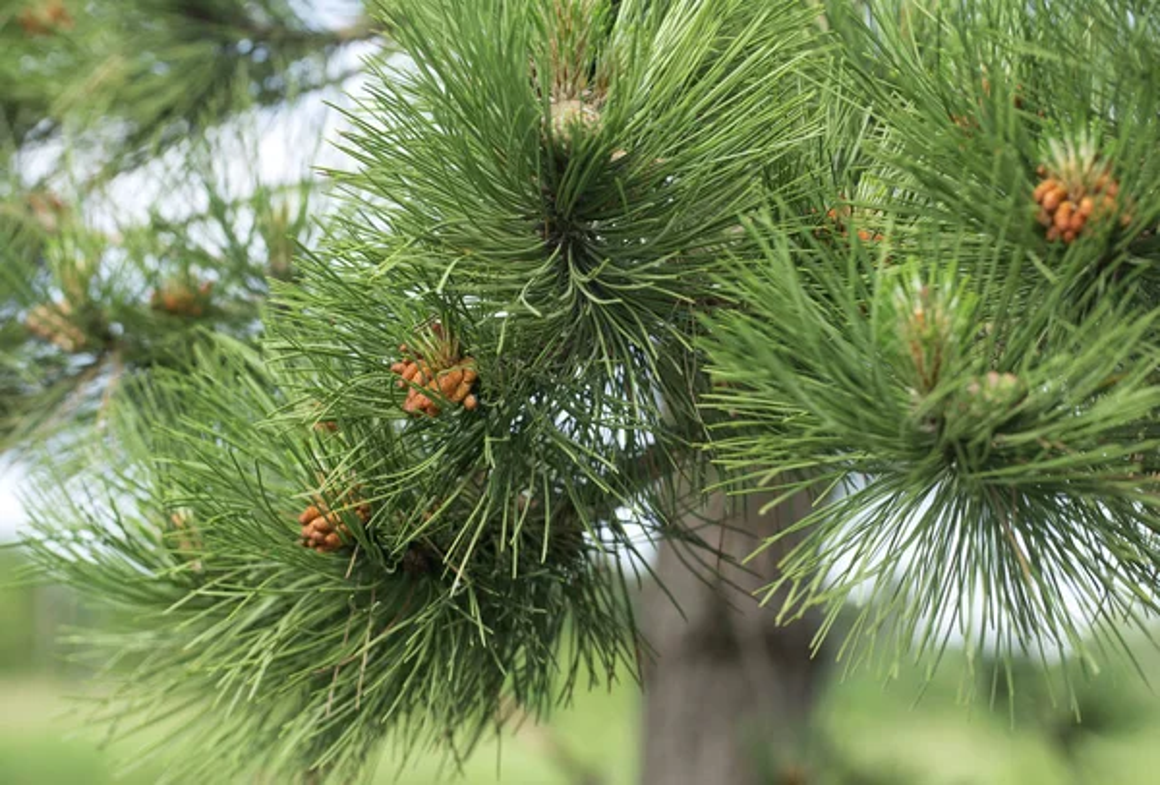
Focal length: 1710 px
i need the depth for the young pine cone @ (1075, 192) about 84.1 centimeters
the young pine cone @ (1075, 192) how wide about 4.7 centimeters
